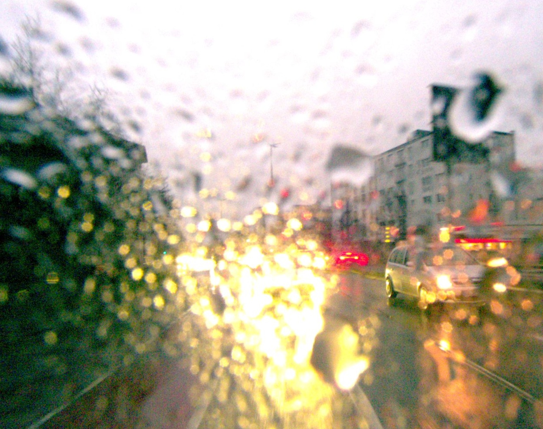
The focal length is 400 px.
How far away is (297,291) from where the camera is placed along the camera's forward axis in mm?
11934

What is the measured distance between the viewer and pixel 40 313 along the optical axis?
1256 centimetres

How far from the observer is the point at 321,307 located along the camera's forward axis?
1184 centimetres

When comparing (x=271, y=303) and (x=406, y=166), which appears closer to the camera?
(x=271, y=303)

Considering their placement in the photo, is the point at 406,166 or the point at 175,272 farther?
the point at 406,166

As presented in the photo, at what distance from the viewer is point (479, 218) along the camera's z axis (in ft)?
36.3

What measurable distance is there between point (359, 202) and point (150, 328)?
6968 cm

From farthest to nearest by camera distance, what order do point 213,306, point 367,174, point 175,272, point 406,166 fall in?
point 367,174, point 406,166, point 175,272, point 213,306

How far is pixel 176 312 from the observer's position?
11766mm

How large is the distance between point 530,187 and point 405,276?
4.36 m

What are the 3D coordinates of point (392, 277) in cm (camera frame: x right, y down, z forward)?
(357, 185, 1119)

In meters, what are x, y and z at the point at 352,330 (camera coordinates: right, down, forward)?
(1.71, 2.39, 7.86)

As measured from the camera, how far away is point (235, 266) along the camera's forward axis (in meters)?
74.8

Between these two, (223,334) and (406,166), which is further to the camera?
(406,166)

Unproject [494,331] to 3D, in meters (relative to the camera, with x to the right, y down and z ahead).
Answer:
(6.36, 3.30, 10.45)

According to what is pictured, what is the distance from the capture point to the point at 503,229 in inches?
415

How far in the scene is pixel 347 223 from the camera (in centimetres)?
6989

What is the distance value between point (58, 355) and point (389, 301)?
27.9ft

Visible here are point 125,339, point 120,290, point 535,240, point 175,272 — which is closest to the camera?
point 125,339

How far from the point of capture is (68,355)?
7123 millimetres

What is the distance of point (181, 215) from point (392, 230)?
27796 millimetres

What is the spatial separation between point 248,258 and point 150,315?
34998 mm

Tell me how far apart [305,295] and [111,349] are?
6.13m
